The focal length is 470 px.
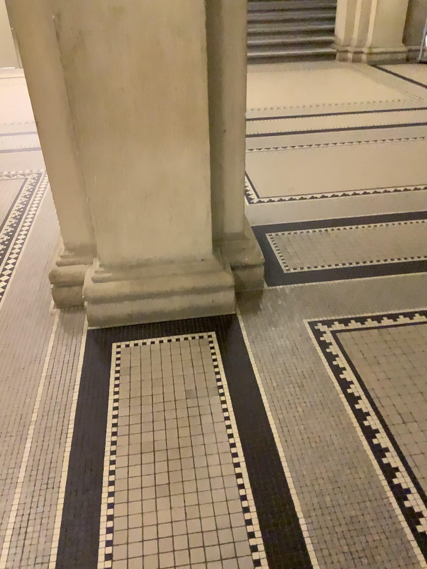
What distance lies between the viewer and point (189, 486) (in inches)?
60.8

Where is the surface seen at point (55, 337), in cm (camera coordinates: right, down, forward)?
(-74, 28, 221)

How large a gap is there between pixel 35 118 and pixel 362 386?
177 cm

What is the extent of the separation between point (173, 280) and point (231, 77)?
3.05 ft

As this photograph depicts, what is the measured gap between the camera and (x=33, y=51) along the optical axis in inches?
73.3

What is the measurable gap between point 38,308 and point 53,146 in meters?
0.85

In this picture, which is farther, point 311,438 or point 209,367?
point 209,367

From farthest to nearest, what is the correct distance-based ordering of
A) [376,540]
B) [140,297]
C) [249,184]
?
[249,184] → [140,297] → [376,540]

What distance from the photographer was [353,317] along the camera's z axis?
2.27m

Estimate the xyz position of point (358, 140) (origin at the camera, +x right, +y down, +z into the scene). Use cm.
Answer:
(143, -136, 464)

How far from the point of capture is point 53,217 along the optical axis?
3.38 m

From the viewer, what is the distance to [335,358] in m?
2.04

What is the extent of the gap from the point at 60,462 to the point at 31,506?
6.6 inches

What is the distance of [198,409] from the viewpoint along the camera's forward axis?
183 centimetres

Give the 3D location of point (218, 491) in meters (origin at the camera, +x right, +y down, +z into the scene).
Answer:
(0.02, 0.69, 1.53)

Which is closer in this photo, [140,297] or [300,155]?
[140,297]

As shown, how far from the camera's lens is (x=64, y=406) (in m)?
1.85

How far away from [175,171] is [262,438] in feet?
3.69

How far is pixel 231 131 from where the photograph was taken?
2.13 meters

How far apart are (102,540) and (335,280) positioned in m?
1.70

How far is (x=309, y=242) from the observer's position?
2939 mm

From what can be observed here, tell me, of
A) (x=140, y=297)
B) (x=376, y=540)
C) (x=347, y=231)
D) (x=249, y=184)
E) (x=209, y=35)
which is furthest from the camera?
(x=249, y=184)

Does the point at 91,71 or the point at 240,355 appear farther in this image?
the point at 240,355
